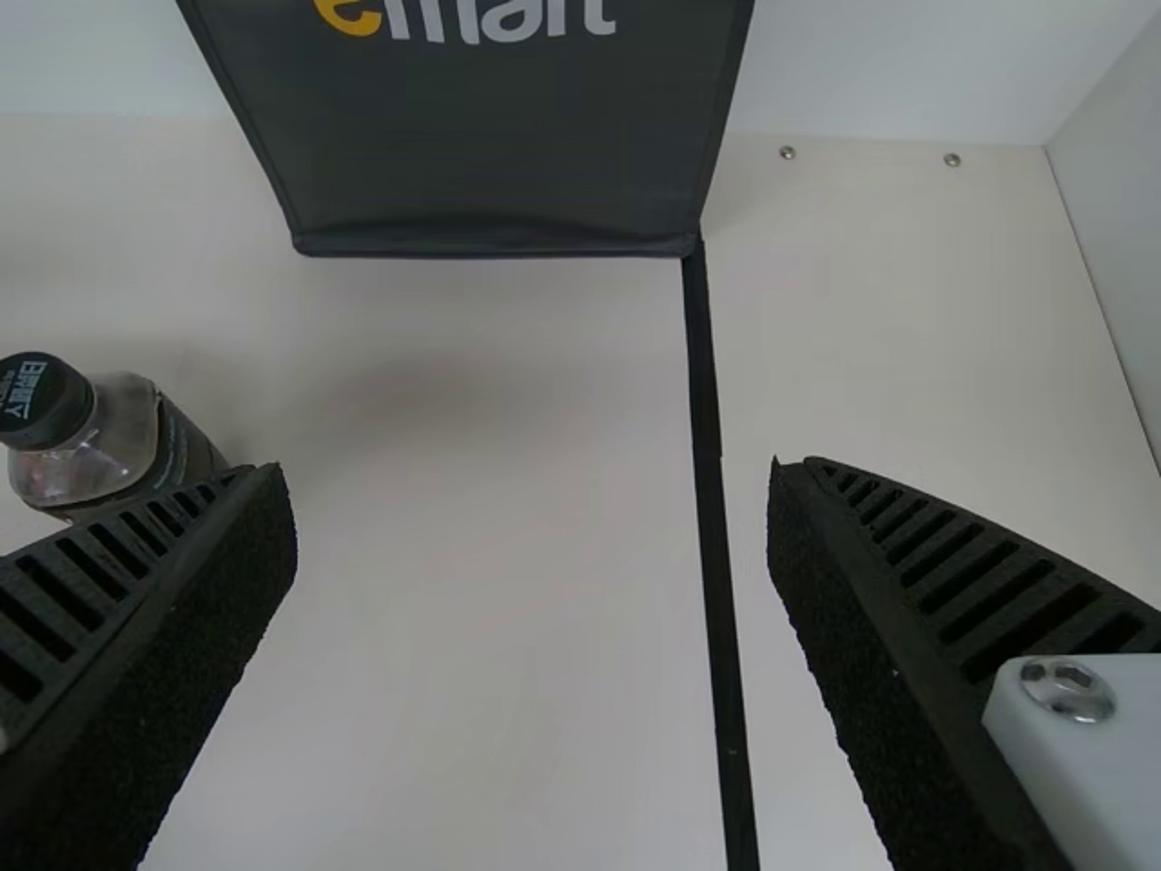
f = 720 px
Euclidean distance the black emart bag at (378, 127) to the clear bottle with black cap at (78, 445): 234 millimetres
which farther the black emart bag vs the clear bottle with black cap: the black emart bag
